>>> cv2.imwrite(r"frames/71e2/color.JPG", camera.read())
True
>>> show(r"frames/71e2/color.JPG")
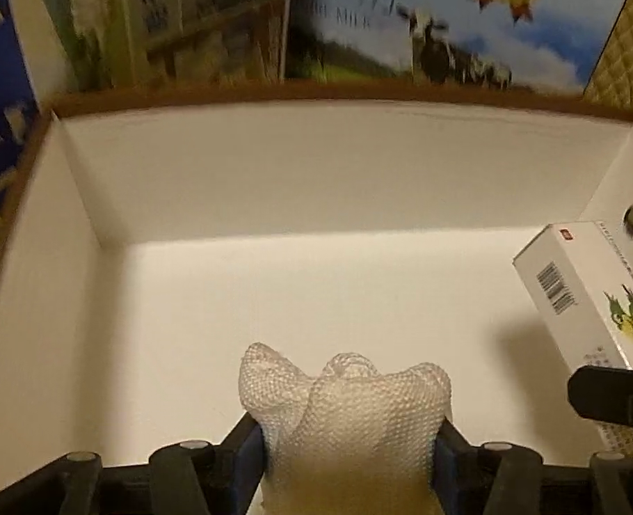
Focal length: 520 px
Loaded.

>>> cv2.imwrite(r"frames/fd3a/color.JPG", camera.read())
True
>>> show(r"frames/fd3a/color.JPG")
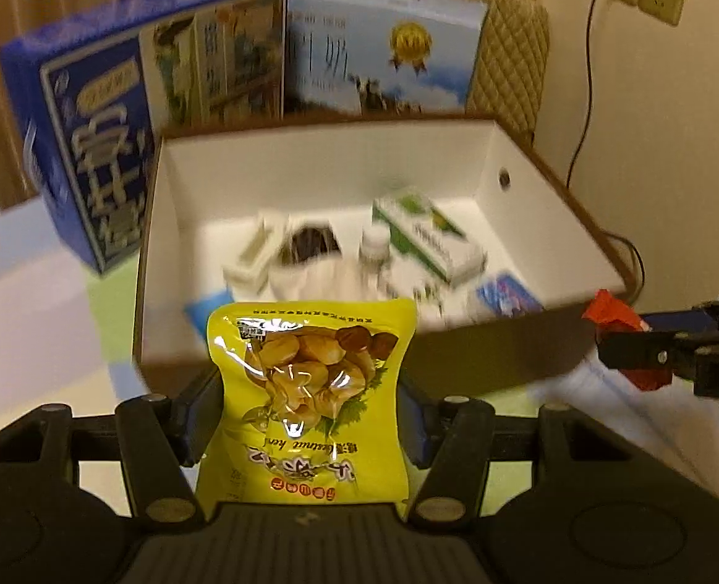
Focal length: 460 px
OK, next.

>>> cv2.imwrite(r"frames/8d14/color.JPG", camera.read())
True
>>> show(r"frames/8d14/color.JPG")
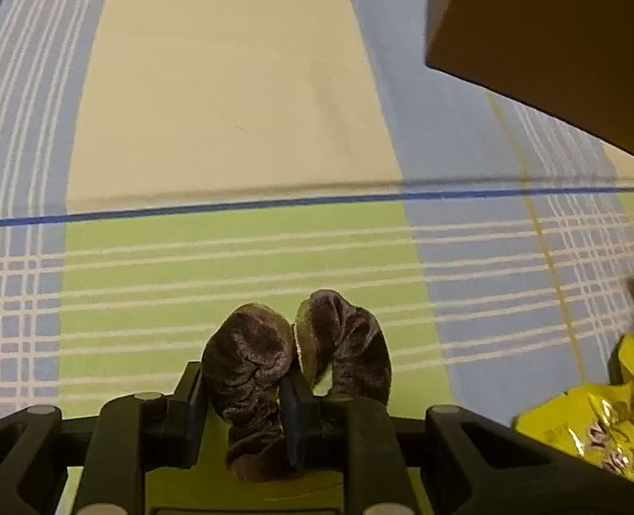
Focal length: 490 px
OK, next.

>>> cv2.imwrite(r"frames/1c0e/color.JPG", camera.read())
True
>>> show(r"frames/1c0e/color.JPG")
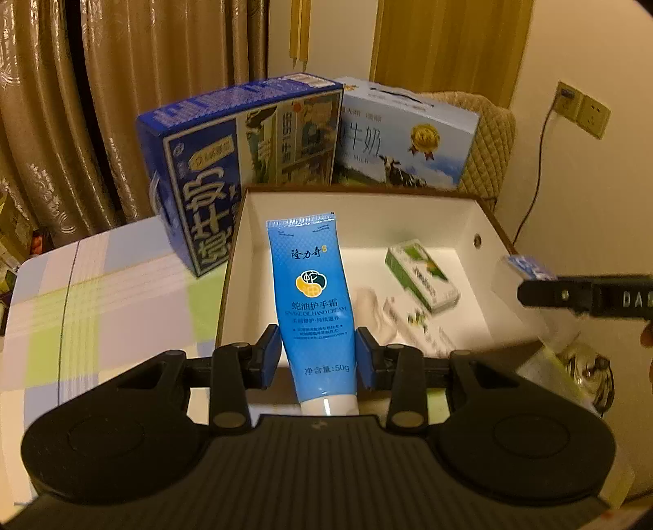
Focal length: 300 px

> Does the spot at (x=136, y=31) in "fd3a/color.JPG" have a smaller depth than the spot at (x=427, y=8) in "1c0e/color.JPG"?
yes
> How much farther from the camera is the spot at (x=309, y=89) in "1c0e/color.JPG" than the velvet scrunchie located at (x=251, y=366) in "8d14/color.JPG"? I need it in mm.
228
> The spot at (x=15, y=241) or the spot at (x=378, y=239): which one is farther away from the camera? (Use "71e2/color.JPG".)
spot at (x=378, y=239)
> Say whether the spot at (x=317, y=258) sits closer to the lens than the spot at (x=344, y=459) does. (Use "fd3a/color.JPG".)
no
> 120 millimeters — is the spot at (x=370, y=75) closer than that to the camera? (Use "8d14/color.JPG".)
no
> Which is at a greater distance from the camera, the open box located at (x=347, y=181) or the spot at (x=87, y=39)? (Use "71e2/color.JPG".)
open box located at (x=347, y=181)
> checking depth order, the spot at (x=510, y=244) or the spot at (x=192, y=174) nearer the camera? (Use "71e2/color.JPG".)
spot at (x=192, y=174)
